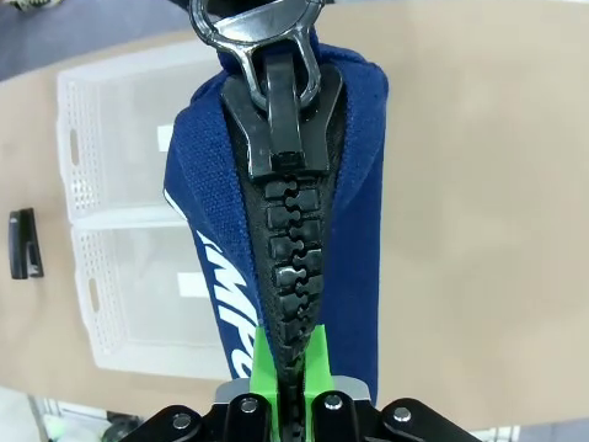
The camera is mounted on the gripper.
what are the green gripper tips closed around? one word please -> zipper
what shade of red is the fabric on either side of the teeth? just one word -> blue
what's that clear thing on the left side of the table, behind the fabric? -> a clear plastic container
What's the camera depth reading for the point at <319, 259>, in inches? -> 4.4 in from the camera.
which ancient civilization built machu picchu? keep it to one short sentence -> the inca built machu picchu.
